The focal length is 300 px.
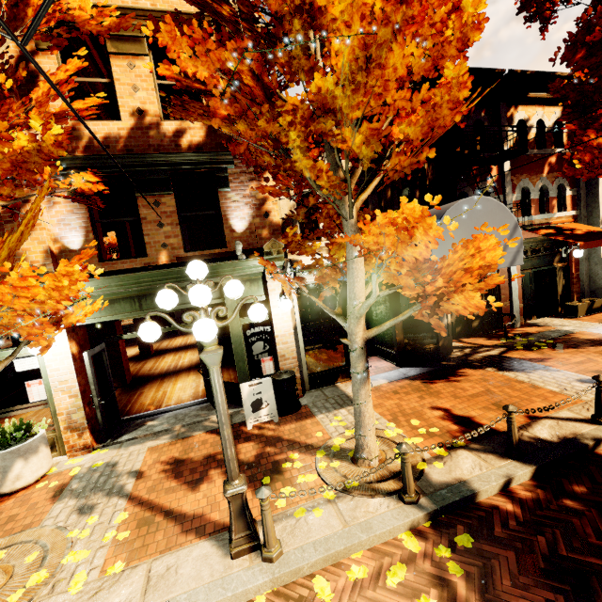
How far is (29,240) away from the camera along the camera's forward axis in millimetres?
6125

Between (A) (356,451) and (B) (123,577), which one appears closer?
(B) (123,577)

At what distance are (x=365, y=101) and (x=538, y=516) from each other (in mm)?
5652

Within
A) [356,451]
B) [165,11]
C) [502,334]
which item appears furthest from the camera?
[502,334]

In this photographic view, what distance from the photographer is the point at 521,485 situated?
4.42 metres

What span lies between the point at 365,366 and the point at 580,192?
14.0 m

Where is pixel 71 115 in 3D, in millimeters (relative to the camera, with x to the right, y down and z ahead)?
(-2662, -2159, 3498)

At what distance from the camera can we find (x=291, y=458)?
5.62 metres

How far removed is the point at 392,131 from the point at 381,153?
0.92m

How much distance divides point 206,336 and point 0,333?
2.31 meters

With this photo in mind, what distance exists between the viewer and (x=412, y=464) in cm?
496

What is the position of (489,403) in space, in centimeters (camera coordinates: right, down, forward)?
(410, 224, 654)

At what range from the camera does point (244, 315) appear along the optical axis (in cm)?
1548

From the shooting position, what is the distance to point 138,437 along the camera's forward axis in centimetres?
714

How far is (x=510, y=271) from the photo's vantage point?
38.3 ft

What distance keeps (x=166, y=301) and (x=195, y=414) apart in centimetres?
553

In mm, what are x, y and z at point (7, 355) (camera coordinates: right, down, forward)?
(-6180, 1137, 6328)

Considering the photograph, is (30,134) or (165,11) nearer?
(30,134)

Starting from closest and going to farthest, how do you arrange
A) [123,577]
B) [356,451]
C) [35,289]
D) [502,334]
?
[35,289], [123,577], [356,451], [502,334]

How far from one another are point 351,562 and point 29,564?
14.1 ft

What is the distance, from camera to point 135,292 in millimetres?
6969

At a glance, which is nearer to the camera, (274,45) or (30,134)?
(30,134)

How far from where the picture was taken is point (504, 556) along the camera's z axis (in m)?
3.46
